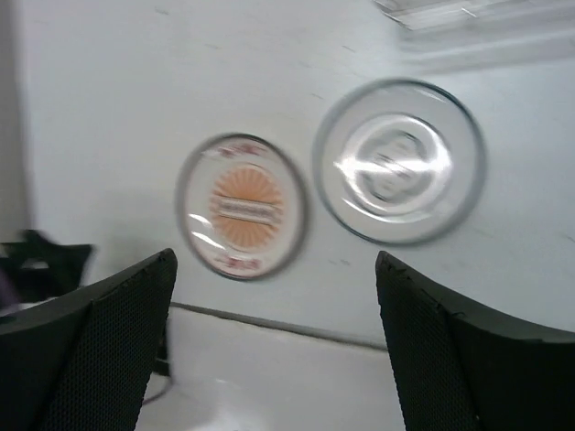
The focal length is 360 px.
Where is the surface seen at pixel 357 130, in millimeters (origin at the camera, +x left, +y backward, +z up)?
(-85, -436, 103)

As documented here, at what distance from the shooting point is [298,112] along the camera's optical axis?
0.47m

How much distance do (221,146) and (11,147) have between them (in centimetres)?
50.4

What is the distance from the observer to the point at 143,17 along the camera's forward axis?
0.56 metres

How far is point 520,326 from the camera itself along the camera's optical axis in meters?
0.07

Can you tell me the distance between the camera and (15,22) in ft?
2.32

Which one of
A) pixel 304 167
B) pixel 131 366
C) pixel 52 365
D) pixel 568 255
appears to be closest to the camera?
pixel 52 365

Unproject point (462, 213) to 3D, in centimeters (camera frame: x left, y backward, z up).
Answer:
(-19.5, -39.5, 0.2)

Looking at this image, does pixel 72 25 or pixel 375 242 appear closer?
pixel 375 242

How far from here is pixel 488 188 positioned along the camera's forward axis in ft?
1.25

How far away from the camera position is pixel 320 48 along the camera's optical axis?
44.7cm

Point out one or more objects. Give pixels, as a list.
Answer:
- wire dish rack (454, 14)

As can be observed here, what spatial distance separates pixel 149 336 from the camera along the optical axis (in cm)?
12.2

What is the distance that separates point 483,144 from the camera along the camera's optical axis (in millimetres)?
379

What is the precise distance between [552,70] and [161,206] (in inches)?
21.24

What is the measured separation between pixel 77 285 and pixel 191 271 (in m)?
0.17

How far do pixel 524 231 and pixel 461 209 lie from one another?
2.58 inches

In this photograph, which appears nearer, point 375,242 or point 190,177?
point 375,242
